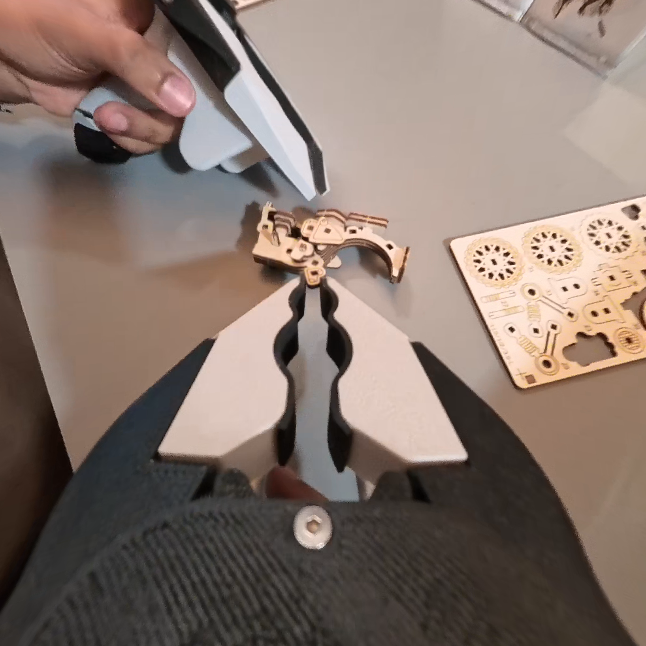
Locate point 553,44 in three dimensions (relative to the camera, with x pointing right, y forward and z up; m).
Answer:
(0.190, 0.255, 0.230)

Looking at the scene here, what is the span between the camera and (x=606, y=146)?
0.219m

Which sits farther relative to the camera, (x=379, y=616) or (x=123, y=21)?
(x=123, y=21)

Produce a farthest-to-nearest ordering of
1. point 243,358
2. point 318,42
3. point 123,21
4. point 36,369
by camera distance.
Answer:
point 318,42 → point 36,369 → point 123,21 → point 243,358

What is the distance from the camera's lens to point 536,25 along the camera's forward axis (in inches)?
10.15

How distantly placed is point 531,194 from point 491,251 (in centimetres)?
5.6

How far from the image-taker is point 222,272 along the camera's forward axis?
19.0 centimetres

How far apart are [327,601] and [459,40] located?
371 millimetres

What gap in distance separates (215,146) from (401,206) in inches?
4.63

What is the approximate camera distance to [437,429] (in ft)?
0.234

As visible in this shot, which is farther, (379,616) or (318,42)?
(318,42)

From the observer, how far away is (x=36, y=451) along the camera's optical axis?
0.173 m

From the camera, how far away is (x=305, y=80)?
246 mm

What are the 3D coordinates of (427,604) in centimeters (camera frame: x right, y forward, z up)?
(1.4, 4.5, -3.7)

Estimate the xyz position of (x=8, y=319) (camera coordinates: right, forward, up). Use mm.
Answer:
(-189, 186, 3)

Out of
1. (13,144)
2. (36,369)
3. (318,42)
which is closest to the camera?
(36,369)

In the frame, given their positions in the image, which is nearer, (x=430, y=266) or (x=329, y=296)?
(x=329, y=296)

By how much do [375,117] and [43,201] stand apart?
0.243 meters

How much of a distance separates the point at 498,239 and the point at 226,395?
7.35 inches

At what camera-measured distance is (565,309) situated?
17.8cm

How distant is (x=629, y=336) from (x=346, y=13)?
0.337m

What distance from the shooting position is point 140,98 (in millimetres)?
166

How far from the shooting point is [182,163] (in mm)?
220
